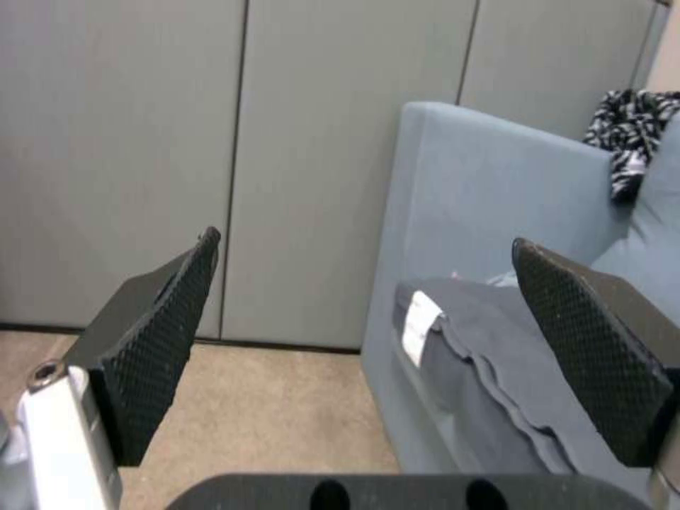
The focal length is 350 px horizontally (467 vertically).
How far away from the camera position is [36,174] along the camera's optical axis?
0.745 m

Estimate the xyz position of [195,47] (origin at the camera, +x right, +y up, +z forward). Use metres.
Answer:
(-0.322, 0.342, 0.759)

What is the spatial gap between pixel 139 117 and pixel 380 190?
587 millimetres

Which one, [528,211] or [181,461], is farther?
[528,211]

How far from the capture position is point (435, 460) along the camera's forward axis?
56.5 cm

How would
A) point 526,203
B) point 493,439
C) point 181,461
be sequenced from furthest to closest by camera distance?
point 526,203, point 181,461, point 493,439

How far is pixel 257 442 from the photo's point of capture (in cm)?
68.4

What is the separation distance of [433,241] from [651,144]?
0.559m

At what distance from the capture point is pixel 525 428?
366mm

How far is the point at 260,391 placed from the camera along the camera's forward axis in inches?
31.93

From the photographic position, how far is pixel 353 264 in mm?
960

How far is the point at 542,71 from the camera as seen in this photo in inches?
37.64

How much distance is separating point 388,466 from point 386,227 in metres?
0.418

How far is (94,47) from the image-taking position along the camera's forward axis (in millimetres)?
718

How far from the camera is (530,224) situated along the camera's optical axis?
0.827 metres

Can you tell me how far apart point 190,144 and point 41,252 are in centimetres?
38.5

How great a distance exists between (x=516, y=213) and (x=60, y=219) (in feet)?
3.456

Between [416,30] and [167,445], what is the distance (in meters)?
0.881

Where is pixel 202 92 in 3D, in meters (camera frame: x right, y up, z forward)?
(-0.314, 0.276, 0.782)

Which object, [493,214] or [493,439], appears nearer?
[493,439]

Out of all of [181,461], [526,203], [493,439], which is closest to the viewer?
[493,439]

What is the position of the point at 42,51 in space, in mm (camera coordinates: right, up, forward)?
(-609, 311, 700)
